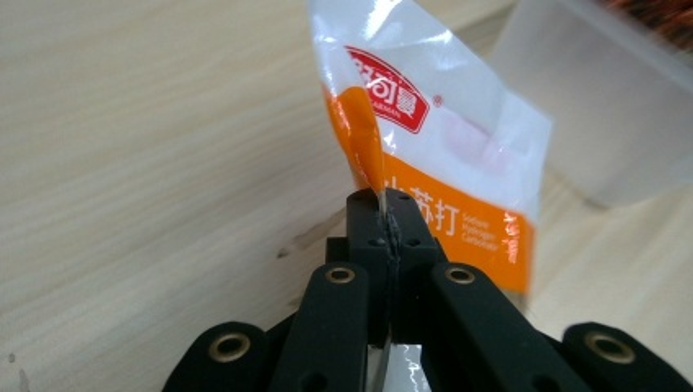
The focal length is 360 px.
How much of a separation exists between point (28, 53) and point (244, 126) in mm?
138

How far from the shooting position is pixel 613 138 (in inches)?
7.68

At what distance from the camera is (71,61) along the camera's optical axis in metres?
0.217

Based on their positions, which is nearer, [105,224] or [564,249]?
[105,224]

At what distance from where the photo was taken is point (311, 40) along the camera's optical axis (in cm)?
26.4

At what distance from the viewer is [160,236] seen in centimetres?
17.5

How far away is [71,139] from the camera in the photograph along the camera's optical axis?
0.192 meters

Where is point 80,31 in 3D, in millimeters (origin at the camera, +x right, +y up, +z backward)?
(-173, 108, -230)

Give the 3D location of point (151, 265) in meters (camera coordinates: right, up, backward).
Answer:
(-0.093, -0.033, -0.167)

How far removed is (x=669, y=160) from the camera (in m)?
0.181

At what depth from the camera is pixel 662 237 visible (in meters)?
0.233

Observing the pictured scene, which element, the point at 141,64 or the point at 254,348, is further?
the point at 141,64

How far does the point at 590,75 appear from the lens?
0.186 meters

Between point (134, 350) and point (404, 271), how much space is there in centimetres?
13.3

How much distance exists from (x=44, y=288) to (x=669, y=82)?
0.972 feet

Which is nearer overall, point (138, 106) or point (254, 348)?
point (254, 348)

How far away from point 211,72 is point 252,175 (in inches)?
3.34
